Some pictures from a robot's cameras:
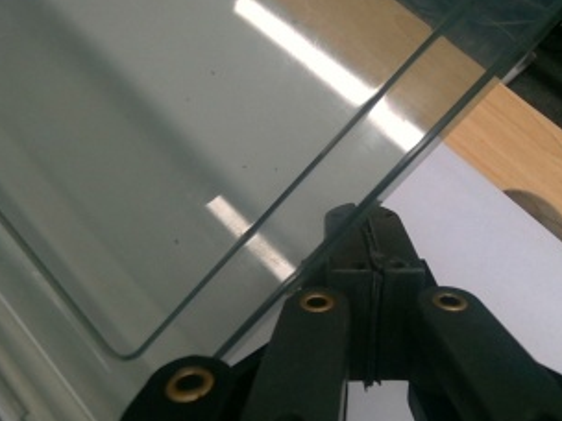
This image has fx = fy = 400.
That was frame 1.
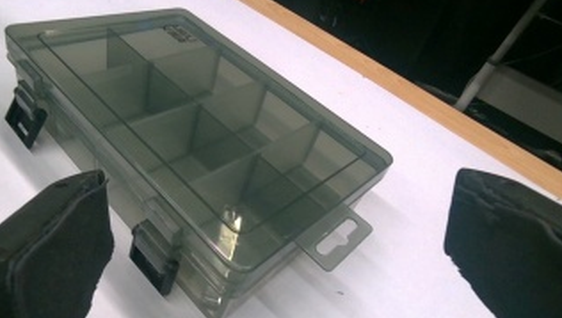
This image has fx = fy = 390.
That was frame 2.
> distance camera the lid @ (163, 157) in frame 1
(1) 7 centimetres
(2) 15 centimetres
2
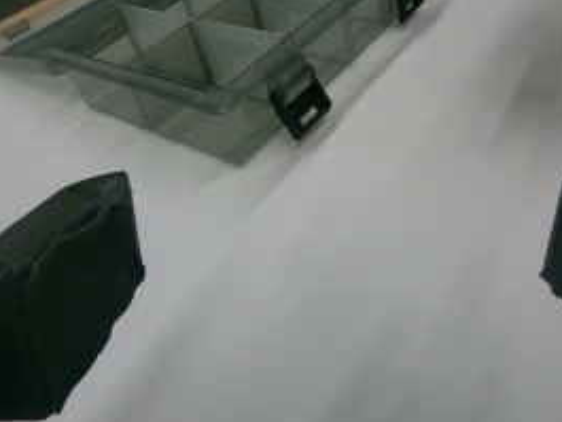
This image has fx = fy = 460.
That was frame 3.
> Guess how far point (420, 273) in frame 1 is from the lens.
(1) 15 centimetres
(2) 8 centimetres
2
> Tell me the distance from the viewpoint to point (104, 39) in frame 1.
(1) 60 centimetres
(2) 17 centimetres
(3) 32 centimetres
2
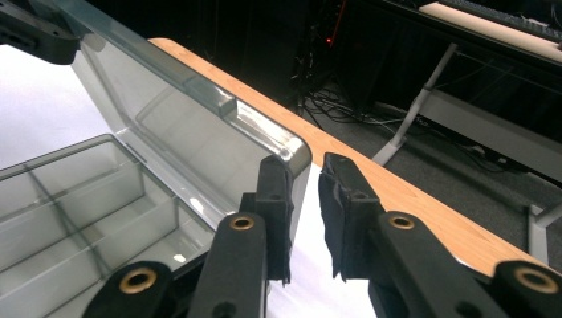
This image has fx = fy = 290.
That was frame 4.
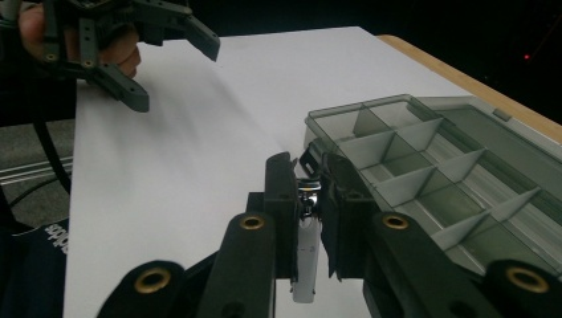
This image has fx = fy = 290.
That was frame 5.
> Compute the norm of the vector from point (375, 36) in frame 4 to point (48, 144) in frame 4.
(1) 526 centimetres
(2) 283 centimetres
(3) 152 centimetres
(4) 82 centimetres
3
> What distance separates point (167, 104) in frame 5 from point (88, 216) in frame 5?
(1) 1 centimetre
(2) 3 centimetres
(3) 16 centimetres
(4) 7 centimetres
3
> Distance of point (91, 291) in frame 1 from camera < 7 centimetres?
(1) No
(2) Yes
1
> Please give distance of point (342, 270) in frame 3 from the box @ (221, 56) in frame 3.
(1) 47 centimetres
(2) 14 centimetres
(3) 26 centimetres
2
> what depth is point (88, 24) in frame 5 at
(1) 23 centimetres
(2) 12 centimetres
1
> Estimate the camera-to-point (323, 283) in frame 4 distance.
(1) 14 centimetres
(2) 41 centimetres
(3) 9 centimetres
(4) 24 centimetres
4
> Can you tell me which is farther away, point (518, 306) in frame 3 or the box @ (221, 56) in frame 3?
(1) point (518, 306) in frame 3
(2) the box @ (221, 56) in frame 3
2
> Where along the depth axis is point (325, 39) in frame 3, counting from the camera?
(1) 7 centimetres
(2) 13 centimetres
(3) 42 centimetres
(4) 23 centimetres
4
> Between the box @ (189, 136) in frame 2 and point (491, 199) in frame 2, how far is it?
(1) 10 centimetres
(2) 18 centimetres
2
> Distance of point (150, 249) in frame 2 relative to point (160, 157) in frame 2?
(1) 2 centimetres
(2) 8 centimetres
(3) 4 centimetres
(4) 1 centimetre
3
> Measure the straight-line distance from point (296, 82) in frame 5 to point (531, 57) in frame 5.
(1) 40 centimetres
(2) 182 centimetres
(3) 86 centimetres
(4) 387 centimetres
2
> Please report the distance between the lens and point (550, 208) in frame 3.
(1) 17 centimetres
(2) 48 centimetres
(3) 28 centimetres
1
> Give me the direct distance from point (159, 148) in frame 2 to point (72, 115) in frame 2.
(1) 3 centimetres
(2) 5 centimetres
2
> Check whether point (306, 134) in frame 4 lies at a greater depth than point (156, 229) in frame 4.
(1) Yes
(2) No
1
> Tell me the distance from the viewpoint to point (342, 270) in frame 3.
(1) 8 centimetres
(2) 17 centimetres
2
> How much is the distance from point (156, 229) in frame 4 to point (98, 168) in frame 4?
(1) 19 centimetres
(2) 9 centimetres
2
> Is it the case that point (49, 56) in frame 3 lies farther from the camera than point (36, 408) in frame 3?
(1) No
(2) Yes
2
